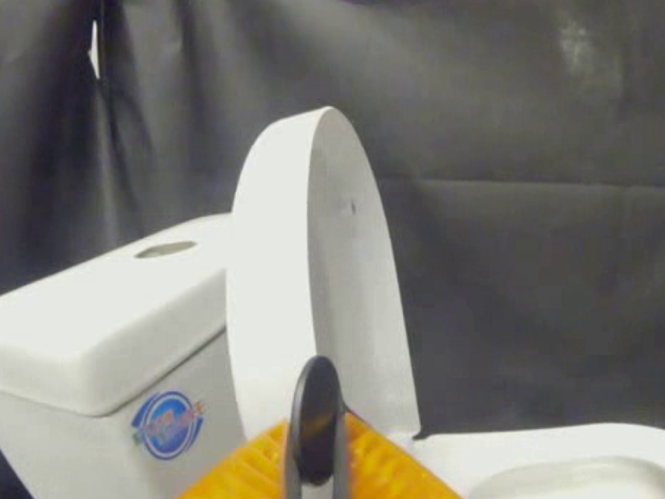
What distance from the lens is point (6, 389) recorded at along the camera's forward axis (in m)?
0.176

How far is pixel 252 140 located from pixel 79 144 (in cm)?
26.4

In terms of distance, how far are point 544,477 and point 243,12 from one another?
0.842 metres

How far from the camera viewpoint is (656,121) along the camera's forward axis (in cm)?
57.0

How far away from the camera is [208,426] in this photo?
0.770ft

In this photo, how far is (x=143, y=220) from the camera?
621 mm

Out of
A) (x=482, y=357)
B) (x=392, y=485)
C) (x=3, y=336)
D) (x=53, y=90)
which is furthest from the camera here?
(x=482, y=357)

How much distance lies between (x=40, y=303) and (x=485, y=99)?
0.625 meters

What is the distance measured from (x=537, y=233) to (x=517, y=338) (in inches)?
7.50

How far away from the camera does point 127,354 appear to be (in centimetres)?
18.1

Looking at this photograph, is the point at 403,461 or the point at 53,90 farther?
the point at 53,90

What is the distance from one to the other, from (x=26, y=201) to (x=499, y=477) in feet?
2.060

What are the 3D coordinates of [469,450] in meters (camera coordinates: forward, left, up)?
(0.453, -0.147, -0.245)

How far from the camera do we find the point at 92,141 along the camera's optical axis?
0.566 metres

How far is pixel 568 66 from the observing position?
1.932ft

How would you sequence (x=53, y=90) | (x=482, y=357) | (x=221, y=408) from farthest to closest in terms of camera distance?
(x=482, y=357)
(x=53, y=90)
(x=221, y=408)

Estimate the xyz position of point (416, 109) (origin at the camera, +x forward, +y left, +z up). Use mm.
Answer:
(659, -123, 232)

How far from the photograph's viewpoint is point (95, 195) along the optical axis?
0.562 m

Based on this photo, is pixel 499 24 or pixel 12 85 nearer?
pixel 12 85

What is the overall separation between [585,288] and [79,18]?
33.82 inches

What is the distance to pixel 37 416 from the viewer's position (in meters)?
0.179

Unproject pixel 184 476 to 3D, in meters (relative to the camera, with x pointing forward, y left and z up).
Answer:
(0.206, 0.074, -0.131)

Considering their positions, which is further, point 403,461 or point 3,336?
point 3,336
